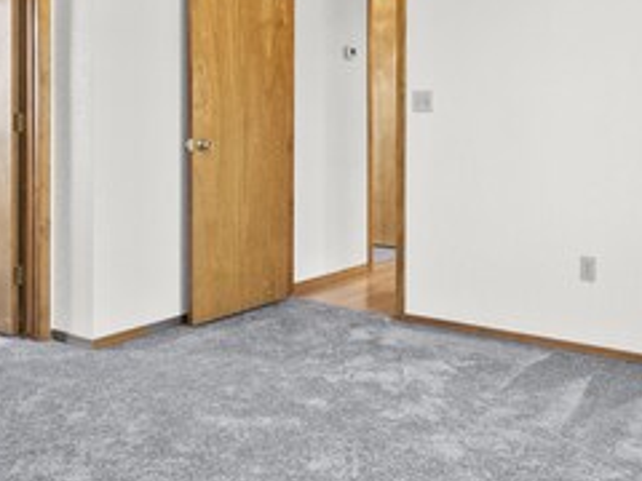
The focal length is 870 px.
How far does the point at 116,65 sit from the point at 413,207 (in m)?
1.71

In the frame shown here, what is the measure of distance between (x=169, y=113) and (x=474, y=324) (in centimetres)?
190

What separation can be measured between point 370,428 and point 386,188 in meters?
4.02

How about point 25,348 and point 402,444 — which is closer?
point 402,444

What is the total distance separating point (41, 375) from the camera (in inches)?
149

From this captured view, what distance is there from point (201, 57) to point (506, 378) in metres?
2.18

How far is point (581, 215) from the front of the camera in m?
4.14

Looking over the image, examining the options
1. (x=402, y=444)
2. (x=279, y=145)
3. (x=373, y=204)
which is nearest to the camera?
(x=402, y=444)

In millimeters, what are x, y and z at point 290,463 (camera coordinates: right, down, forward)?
(-101, 701, 2941)

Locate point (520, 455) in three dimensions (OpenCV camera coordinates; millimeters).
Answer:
(656, 692, 3026)

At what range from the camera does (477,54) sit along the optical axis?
14.2 feet

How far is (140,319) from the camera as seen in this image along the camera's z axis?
14.5 feet

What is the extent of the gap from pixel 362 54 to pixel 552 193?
2101mm

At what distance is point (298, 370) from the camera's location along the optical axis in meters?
3.91

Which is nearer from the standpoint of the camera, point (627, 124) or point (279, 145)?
point (627, 124)

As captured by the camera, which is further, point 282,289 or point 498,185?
point 282,289

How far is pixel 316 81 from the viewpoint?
5421 mm

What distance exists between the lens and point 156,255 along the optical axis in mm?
4487

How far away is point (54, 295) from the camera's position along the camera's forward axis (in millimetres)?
4326

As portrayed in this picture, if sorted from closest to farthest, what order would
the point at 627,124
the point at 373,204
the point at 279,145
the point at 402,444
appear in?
1. the point at 402,444
2. the point at 627,124
3. the point at 279,145
4. the point at 373,204

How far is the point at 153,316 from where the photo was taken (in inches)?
177

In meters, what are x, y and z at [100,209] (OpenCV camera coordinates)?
(-1.05, -0.16, 4.16)

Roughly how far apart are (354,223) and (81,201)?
2.21 m
